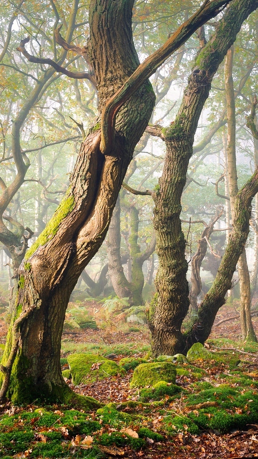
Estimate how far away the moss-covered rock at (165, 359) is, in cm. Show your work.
Edges: (156, 358), (174, 359)
True size ~ 36.2 cm
Size in the image = sqrt((174 - 156)**2 + (359 - 358)**2) = 18 px
Focal length ~ 310 px
Depth = focal length * true size / size in the image = 310 * 36.2 / 18 = 623.4 cm
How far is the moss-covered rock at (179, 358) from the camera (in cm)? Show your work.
Edges: (173, 358), (186, 358)
True size ~ 26.8 cm
Size in the image = 186 - 173 = 13 px
Depth = focal length * true size / size in the image = 310 * 26.8 / 13 = 639.1 cm
